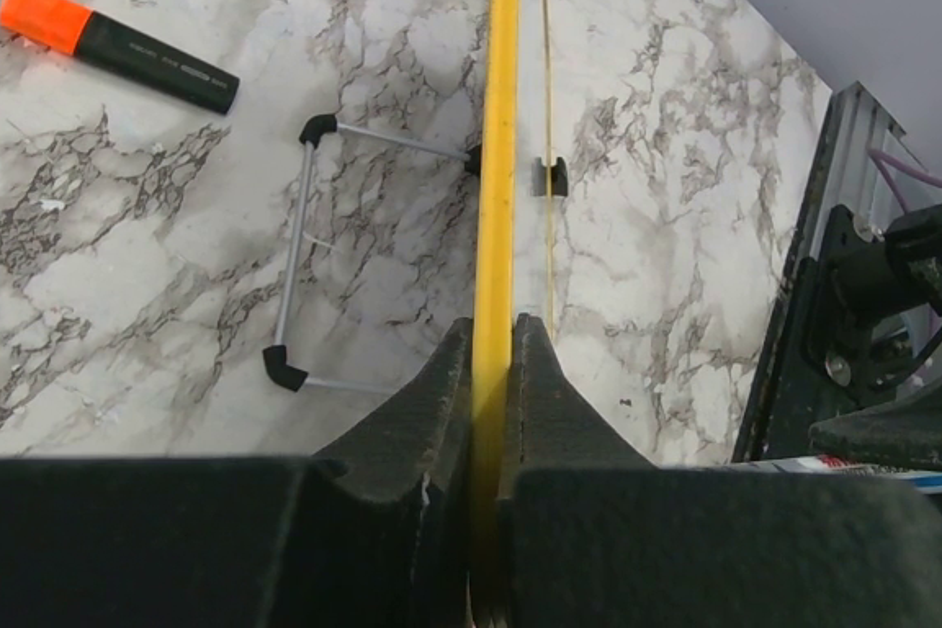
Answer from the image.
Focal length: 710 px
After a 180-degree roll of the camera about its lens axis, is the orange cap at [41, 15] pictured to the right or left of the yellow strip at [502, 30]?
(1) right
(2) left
(1)
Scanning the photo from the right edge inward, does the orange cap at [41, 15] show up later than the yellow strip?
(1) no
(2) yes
(2)
